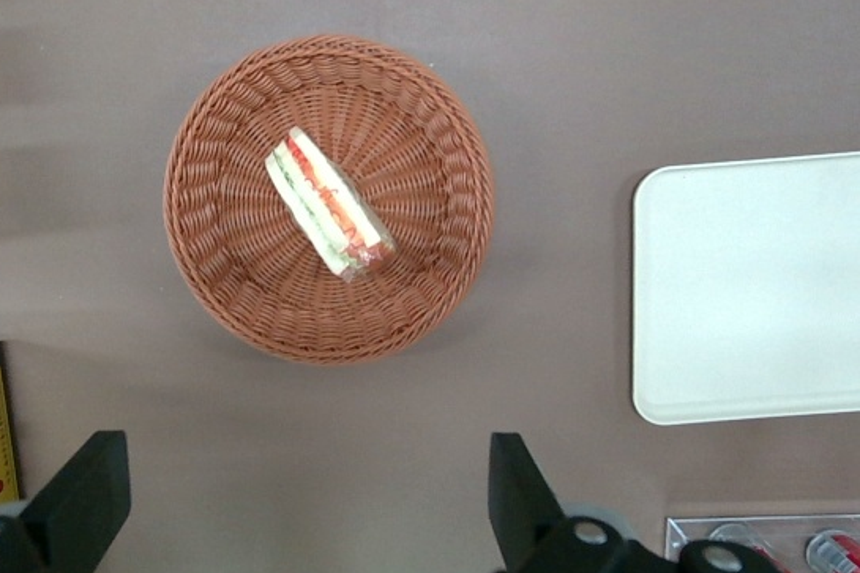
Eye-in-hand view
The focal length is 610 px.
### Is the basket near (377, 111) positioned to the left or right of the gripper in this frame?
right

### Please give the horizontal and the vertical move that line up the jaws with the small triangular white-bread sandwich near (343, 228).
1 millimeter right, then 12 millimeters up

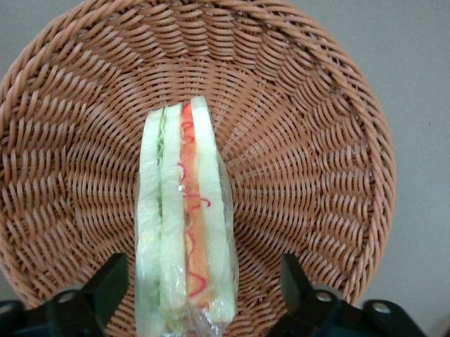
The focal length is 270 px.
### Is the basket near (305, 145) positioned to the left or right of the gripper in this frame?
right

